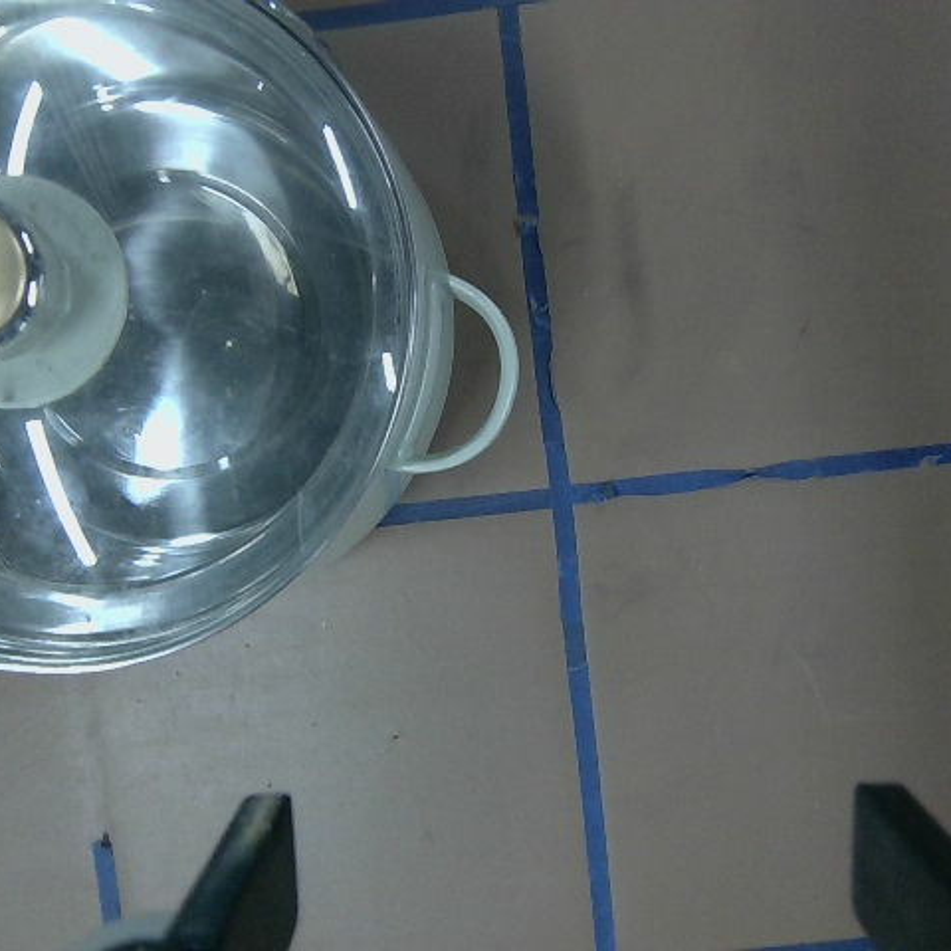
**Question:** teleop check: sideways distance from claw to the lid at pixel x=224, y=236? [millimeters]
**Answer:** left 118

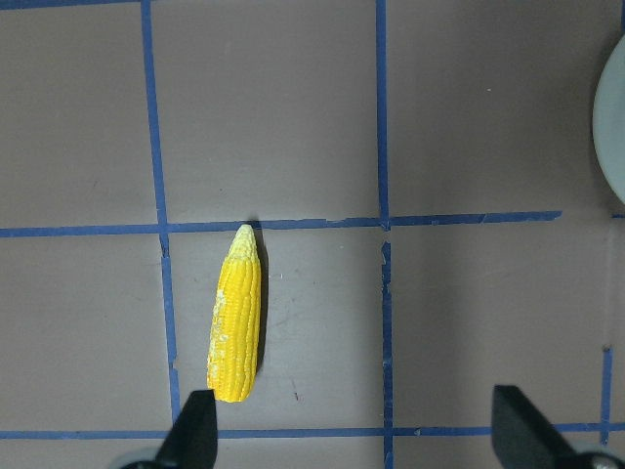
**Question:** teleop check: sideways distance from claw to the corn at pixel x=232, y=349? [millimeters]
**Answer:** left 97

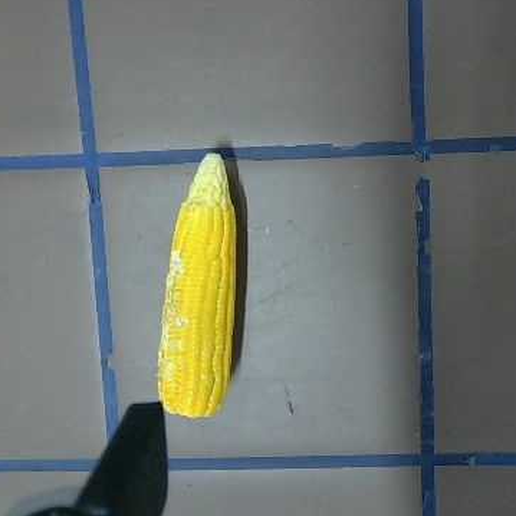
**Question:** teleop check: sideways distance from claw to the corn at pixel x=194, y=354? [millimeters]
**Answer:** left 94

